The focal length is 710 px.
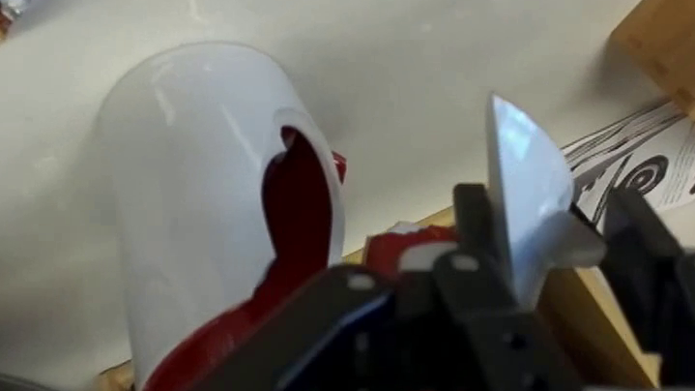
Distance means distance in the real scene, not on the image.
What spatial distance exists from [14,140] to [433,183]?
0.20 m

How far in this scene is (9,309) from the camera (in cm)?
32.6

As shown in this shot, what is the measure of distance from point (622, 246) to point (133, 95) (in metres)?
0.17

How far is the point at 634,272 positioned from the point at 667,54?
215 millimetres

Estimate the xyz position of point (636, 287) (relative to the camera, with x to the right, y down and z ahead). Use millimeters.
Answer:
(58, 19, 140)

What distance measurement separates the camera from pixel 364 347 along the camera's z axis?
115 mm

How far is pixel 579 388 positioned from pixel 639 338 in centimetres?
6.1

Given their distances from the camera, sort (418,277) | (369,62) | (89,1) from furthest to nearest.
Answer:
1. (369,62)
2. (89,1)
3. (418,277)

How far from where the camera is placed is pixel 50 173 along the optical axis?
27.4 cm

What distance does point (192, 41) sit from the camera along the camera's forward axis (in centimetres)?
25.1

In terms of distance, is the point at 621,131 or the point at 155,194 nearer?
the point at 155,194

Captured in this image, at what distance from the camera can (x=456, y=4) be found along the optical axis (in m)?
0.29

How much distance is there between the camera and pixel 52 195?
0.930ft

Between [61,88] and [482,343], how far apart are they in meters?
0.20

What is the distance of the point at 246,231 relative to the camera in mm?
218

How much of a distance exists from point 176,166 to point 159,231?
0.02m

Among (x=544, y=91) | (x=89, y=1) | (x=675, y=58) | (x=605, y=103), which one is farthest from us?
(x=605, y=103)

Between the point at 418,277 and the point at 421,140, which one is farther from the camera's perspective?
the point at 421,140

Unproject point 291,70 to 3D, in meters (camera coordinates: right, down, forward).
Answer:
(-0.022, -0.049, 0.279)

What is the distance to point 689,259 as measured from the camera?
12.3 centimetres

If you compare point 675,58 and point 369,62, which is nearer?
point 369,62

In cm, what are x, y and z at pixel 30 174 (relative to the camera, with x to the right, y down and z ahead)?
(-11.5, -0.8, 27.2)

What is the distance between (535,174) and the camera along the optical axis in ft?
0.54
